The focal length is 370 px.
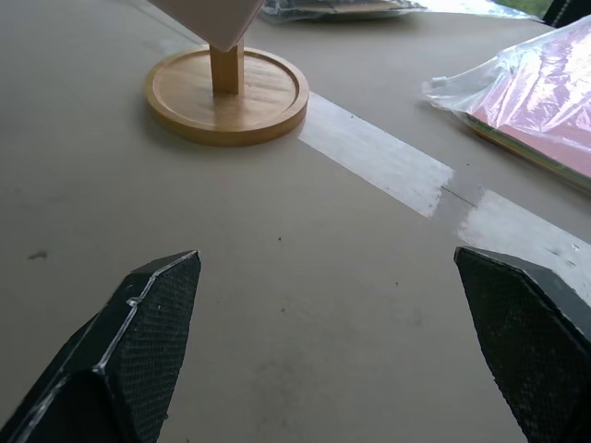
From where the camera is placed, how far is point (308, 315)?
0.17 meters

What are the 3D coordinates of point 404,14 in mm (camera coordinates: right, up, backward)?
(144, 263, -456)

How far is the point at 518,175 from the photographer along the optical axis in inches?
9.90

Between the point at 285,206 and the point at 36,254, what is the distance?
13.4 cm

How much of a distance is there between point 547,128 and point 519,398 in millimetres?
266

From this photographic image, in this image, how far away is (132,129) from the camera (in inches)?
10.17

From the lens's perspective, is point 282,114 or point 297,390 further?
point 282,114

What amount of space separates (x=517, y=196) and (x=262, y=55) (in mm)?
227

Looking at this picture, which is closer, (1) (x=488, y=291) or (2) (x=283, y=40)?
(1) (x=488, y=291)

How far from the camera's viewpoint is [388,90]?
31.1 centimetres

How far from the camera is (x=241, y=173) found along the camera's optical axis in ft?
0.77

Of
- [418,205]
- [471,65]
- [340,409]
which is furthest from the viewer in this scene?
[471,65]

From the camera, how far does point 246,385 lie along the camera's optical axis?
149mm

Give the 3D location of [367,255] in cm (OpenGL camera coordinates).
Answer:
(4.2, -1.8, -19.8)

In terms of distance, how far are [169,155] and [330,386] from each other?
0.18 metres

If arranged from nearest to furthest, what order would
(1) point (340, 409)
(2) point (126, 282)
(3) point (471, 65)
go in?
(2) point (126, 282) < (1) point (340, 409) < (3) point (471, 65)

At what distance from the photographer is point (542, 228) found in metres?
0.22

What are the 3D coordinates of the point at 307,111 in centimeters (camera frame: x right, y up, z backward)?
(1.3, 8.7, -28.5)

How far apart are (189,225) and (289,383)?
0.10 m

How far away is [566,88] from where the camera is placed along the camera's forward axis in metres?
0.29

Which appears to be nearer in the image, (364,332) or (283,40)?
(364,332)

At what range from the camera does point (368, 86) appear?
314mm

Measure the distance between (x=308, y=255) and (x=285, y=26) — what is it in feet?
0.97
